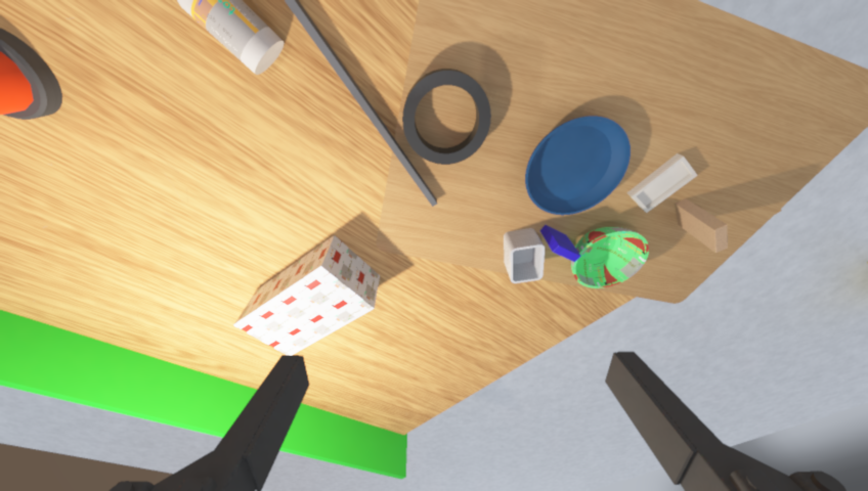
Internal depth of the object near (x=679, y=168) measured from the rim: 0.008 m
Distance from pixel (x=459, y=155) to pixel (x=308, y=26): 0.205 m
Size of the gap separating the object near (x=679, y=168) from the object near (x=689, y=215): 0.031 m
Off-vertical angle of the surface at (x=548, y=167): 90°
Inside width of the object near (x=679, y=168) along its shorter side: 0.035 m
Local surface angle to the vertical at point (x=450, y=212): 90°
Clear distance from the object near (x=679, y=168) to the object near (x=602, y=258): 0.036 m
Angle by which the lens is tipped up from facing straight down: 36°
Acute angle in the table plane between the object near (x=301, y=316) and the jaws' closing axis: 36°
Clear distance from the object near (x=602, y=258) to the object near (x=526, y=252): 0.045 m
